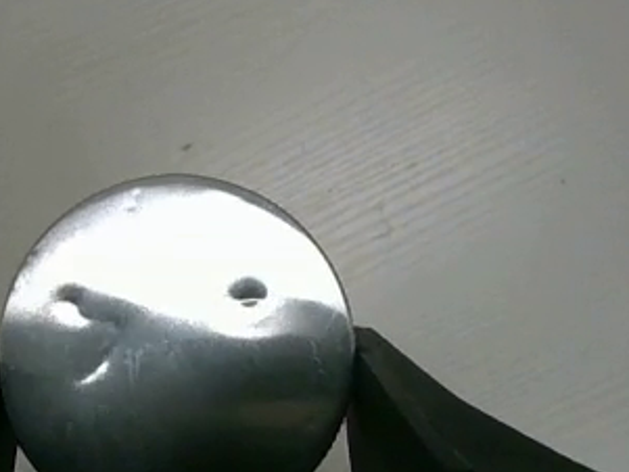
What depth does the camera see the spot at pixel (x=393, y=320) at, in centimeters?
28.3

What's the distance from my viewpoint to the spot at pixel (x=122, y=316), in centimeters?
12.7

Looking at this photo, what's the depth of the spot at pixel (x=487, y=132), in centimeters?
29.4

